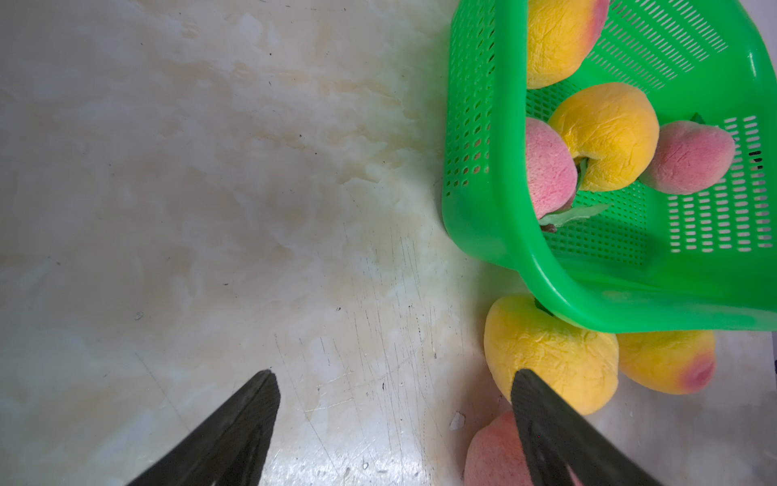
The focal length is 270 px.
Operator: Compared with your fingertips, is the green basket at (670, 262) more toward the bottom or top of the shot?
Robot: top
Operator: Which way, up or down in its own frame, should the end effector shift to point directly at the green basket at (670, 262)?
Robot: down
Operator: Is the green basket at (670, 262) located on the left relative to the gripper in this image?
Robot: no
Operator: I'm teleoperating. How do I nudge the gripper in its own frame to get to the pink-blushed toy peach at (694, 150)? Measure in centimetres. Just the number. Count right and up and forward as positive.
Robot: [29, 4, 20]
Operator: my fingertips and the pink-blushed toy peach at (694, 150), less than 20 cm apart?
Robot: no
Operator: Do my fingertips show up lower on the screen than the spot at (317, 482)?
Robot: no
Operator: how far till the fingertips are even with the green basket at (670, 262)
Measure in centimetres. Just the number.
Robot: 20
